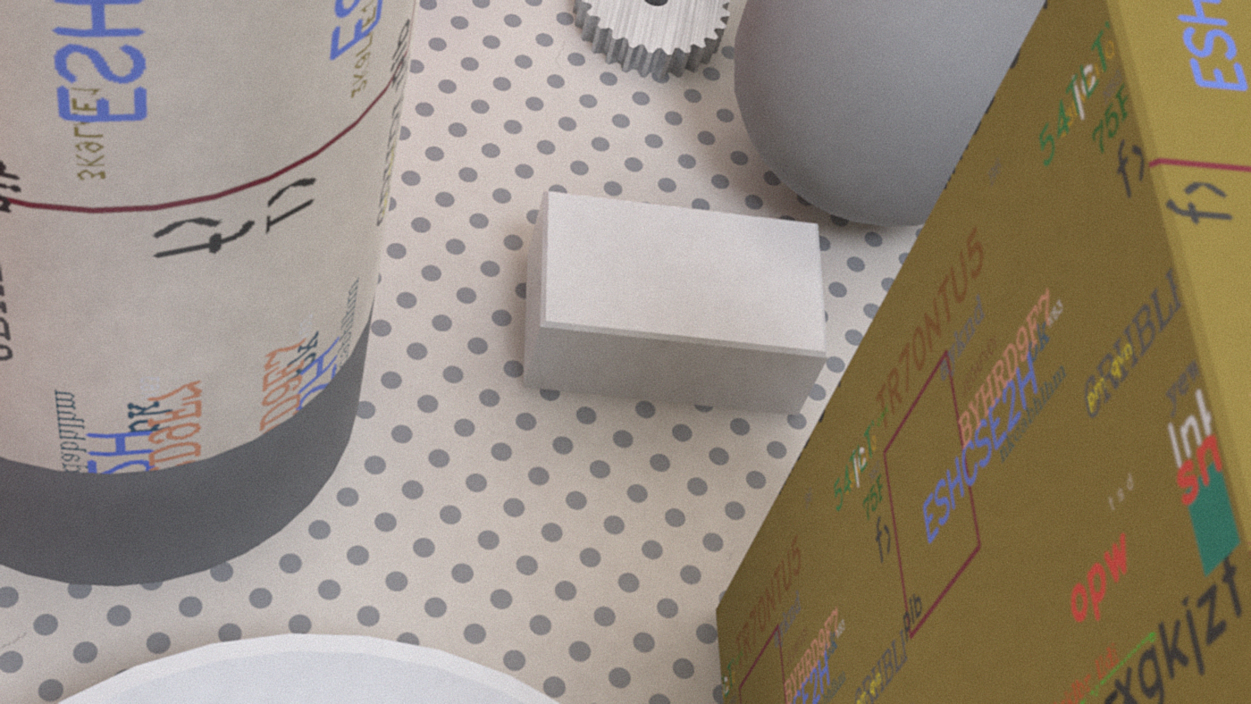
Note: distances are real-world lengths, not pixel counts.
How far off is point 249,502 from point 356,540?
27 mm

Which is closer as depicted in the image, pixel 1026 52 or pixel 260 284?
pixel 1026 52

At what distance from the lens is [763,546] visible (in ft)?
1.031

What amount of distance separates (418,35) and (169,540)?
14.1cm

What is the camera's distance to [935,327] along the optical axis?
24.1 centimetres

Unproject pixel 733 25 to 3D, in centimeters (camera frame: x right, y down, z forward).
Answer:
(2.5, -7.5, 42.8)

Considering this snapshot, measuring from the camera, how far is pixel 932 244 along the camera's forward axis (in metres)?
0.244

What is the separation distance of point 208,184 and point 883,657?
0.109 metres

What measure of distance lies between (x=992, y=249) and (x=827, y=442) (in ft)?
0.217

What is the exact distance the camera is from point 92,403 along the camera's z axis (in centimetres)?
27.4

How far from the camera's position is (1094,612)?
0.190 metres

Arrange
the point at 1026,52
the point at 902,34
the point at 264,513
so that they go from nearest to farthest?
1. the point at 1026,52
2. the point at 264,513
3. the point at 902,34

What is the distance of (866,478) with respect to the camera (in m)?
0.264

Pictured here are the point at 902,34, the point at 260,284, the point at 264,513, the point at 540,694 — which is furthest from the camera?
the point at 902,34

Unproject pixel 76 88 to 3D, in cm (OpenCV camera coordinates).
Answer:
(-6.4, -3.1, 21.7)

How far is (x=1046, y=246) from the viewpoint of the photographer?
0.208m

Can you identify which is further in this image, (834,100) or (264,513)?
(834,100)

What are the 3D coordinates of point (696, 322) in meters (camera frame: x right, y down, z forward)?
(0.013, -0.006, 0.351)

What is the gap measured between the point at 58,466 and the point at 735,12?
0.674 ft

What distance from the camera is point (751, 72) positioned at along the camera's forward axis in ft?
1.217

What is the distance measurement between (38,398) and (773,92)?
0.520ft

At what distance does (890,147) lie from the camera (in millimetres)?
358

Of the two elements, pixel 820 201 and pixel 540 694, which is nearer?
pixel 540 694
